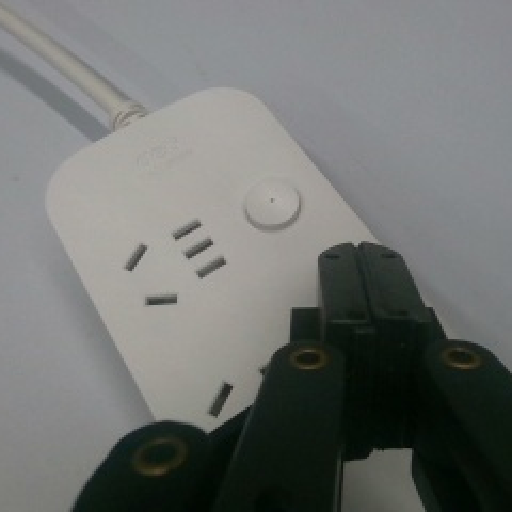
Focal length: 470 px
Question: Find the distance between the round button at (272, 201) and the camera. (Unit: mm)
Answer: ~121 mm

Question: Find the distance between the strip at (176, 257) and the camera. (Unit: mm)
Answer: ~116 mm

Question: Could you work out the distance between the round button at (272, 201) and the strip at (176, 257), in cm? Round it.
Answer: ~3 cm

